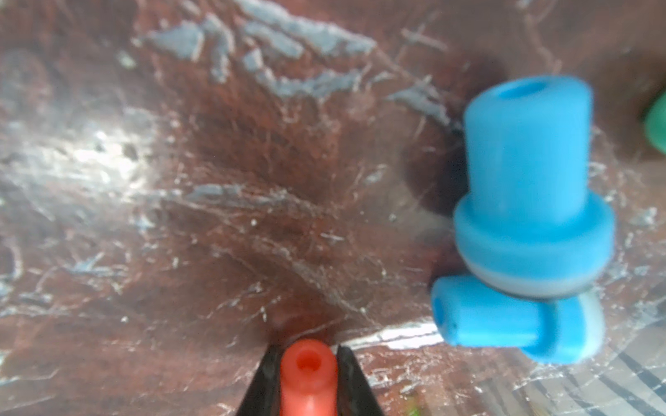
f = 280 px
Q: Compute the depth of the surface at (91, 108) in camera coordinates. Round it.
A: 4 cm
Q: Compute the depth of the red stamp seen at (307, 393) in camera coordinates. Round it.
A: 8 cm
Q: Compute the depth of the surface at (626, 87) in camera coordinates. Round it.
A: 7 cm
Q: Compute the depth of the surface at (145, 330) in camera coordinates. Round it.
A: 8 cm
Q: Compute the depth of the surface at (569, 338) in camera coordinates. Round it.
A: 8 cm
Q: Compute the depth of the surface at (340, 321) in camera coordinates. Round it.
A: 9 cm
